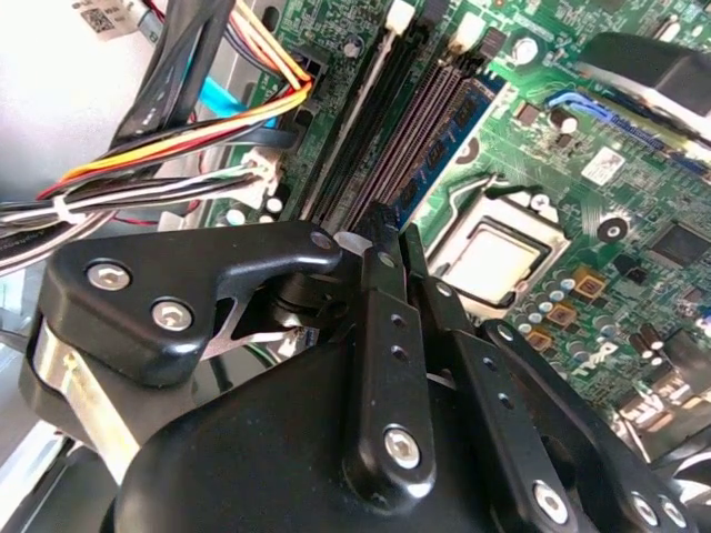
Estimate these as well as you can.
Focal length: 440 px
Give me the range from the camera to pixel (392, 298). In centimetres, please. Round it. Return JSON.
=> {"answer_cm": 10}
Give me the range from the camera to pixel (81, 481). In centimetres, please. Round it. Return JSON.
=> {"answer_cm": 23}
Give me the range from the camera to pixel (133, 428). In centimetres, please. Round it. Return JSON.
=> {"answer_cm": 7}
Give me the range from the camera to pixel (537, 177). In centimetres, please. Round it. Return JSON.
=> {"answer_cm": 17}
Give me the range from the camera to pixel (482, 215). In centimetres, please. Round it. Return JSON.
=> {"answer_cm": 18}
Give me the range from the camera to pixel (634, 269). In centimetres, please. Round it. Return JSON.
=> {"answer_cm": 19}
